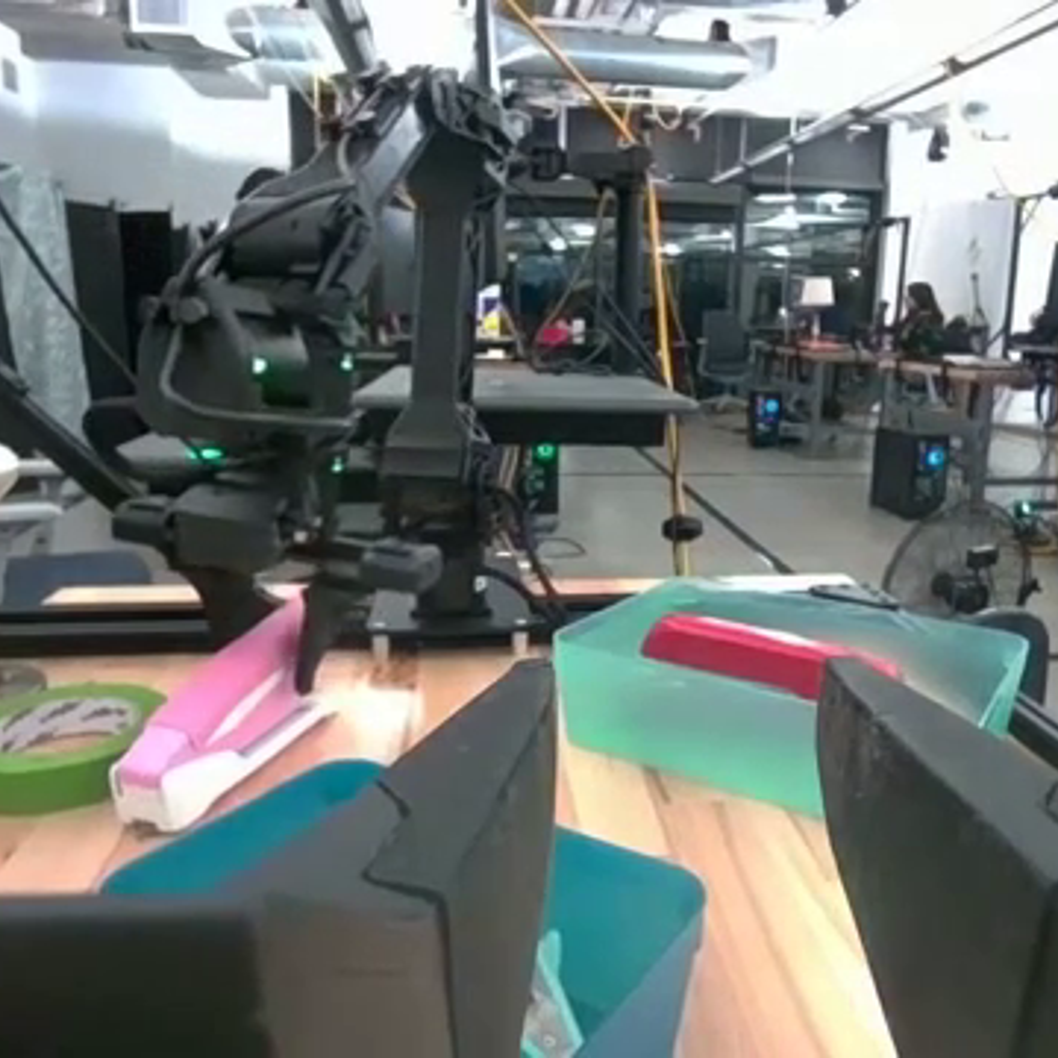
<question>If this image were projected onto a thin translucent screen, which side of the pink stapler at column 233, row 718 would the green tape roll seem to be on, left or right, to someone standing behind the screen?
a. right
b. left</question>
<answer>a. right</answer>
<question>Which way should the green tape roll slide to get closer to the centre of the photo, right or left?
a. left
b. right</question>
<answer>b. right</answer>
<question>If I nudge the pink stapler at column 233, row 718 closer to the red stapler at column 727, row 648, which way does it travel in the photo, left or right?
a. left
b. right</question>
<answer>b. right</answer>
